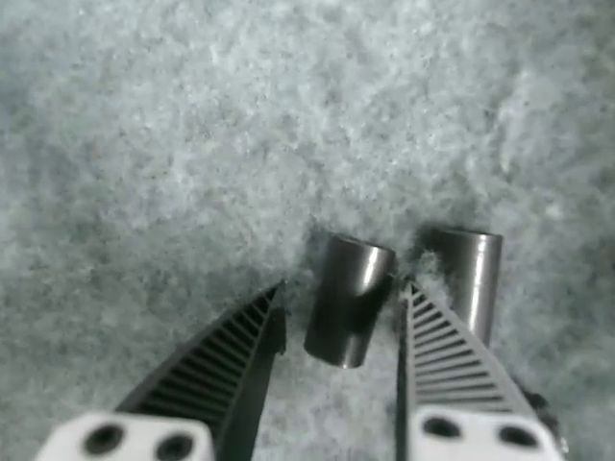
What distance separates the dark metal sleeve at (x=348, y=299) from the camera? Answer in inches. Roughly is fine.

5 in

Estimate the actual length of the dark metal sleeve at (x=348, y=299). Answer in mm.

36 mm

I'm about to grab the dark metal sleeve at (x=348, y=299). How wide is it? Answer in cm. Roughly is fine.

2 cm

